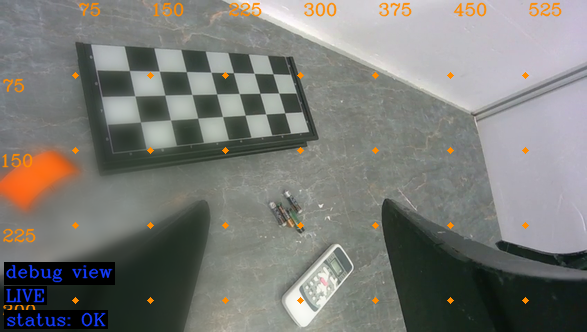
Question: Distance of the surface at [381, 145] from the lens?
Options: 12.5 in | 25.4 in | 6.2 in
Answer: 25.4 in

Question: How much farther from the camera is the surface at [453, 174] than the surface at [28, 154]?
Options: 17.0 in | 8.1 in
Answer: 17.0 in

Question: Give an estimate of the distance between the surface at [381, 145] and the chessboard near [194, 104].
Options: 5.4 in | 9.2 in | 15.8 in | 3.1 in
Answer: 15.8 in

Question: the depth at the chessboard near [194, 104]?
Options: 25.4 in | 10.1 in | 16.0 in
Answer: 16.0 in

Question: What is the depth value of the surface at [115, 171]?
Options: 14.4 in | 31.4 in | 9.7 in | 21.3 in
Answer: 14.4 in

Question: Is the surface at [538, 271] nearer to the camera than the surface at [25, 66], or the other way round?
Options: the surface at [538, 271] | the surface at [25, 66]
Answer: the surface at [538, 271]

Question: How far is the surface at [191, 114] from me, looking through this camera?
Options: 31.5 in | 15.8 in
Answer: 15.8 in

